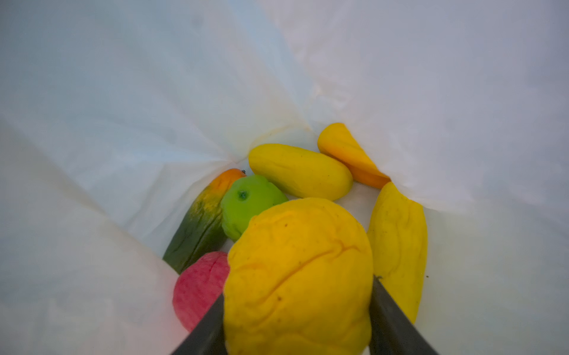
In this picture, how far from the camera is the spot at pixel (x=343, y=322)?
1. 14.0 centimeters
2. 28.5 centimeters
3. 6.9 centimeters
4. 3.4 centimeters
3

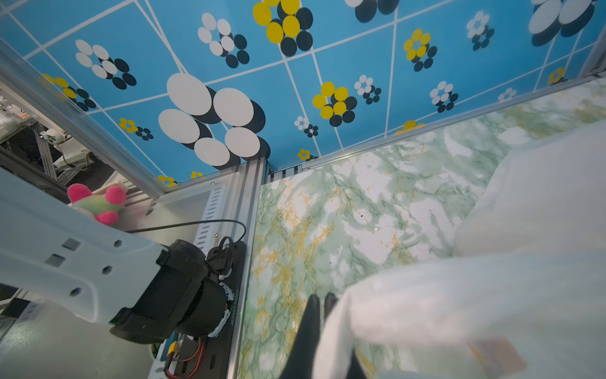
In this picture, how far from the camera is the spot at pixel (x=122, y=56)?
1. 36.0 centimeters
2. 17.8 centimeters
1

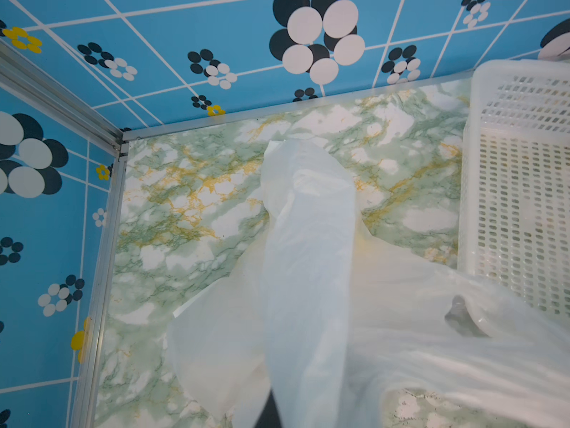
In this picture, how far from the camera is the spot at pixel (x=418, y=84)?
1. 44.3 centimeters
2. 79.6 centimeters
1

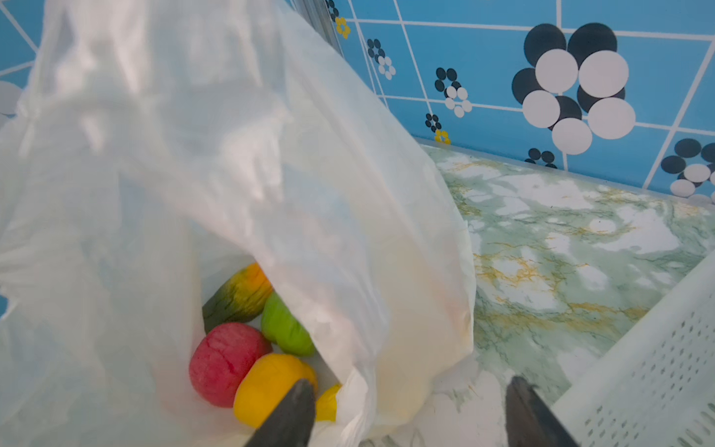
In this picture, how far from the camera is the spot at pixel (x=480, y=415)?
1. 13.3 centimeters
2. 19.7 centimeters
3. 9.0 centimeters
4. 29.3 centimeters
4

